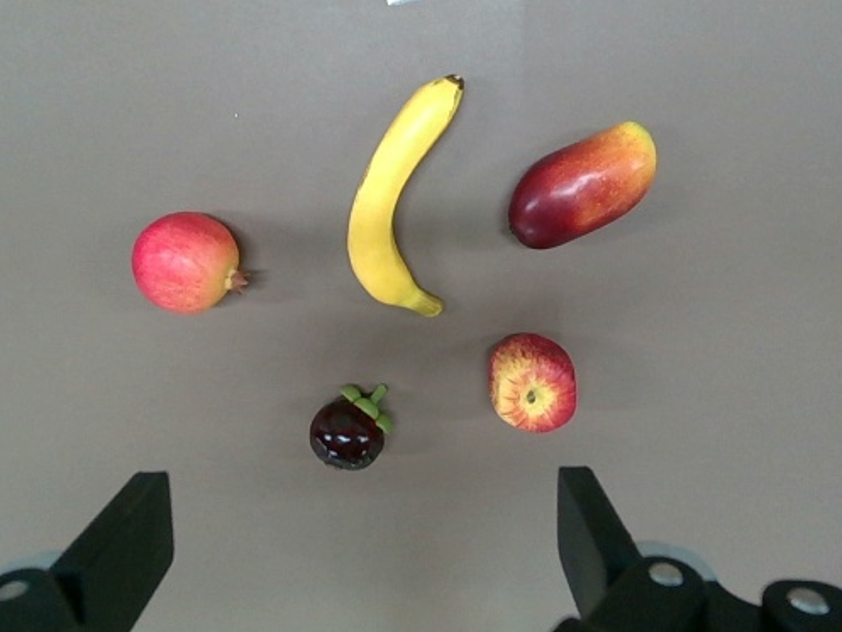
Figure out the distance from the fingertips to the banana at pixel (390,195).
Measured at the fingertips, my distance to the banana at pixel (390,195) is 340 mm.
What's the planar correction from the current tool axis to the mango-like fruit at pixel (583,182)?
The sideways and vertical offset from the gripper's axis to the mango-like fruit at pixel (583,182) is 132 mm right and 74 mm up.
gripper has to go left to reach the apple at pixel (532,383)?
No.
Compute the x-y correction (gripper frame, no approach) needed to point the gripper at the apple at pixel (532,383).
The alignment correction needed for the apple at pixel (532,383) in the end effector's frame is 102 mm right and 78 mm down.
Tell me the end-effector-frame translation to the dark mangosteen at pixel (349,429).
In the end effector's own frame, reaching the dark mangosteen at pixel (349,429) takes a move of 38 mm left, 122 mm down and 347 mm forward.
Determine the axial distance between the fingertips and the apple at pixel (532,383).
In the pointing direction, the distance still to close between the jaws and the apple at pixel (532,383) is 325 mm.
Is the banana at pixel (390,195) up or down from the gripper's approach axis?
For pointing at the banana at pixel (390,195), the required vertical shift in gripper coordinates is up.
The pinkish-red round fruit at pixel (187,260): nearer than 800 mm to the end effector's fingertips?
Yes.
